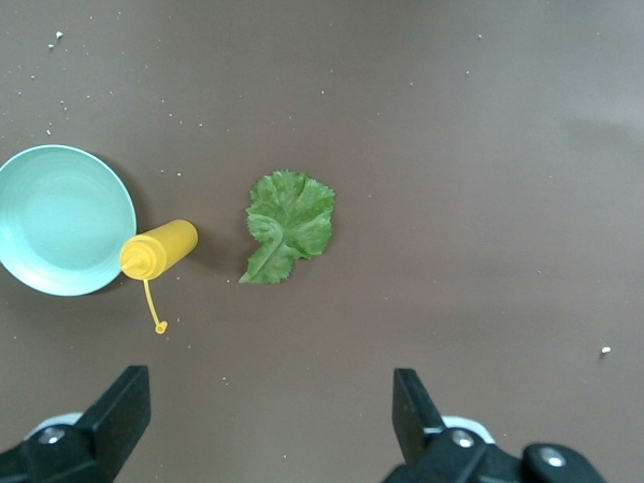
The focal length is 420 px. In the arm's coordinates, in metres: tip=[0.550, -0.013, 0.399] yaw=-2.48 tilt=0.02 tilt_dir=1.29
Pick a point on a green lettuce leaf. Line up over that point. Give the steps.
Green lettuce leaf: at (289, 213)
Spot straight below the gripper: (296, 234)
Gap right in the image ≈ -0.009 m
Gap up in the image ≈ 0.027 m
Image right, in the arm's axes = (cos(yaw), sin(yaw)) = (cos(-2.48), sin(-2.48)) = (-0.789, -0.614)
Image up, in the arm's axes = (-sin(yaw), cos(yaw)) = (0.614, -0.789)
Move = gap right · image right + gap up · image up = -0.009 · (-0.789, -0.614) + 0.027 · (0.614, -0.789) = (0.024, -0.016) m
Target = tip + move = (0.550, -0.013) + (0.024, -0.016) = (0.574, -0.029) m
Length of the move = √(0.024² + (-0.016)²) = 0.029 m
Lined up to begin with (within 0.02 m)? 0.029 ≥ 0.02, so no
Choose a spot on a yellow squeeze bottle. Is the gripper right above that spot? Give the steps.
Yellow squeeze bottle: at (151, 252)
Spot straight below the gripper: (296, 234)
Gap right in the image ≈ -0.142 m
Gap up in the image ≈ 0.003 m
Image right, in the arm's axes = (cos(yaw), sin(yaw)) = (cos(-2.48), sin(-2.48)) = (-0.789, -0.614)
Image up, in the arm's axes = (-sin(yaw), cos(yaw)) = (0.614, -0.789)
Move = gap right · image right + gap up · image up = -0.142 · (-0.789, -0.614) + 0.003 · (0.614, -0.789) = (0.114, 0.085) m
Target = tip + move = (0.550, -0.013) + (0.114, 0.085) = (0.664, 0.072) m
Length of the move = √(0.114² + 0.085²) = 0.142 m
Lined up (within 0.02 m)? 0.142 ≥ 0.02, so no
